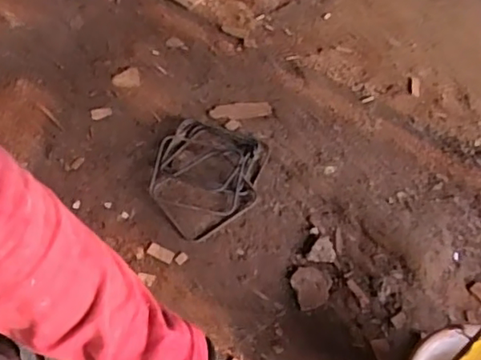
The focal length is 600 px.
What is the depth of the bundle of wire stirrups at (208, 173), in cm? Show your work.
Opposite edges: (220, 126), (187, 241)
Physical span ≈ 30.7 cm
Span in the image = sqrt((220 - 187)^2 + (241 - 126)^2) = 120 px
Depth = focal length * physical span / span in the image = 600 * 30.7 / 120 = 153.5 cm
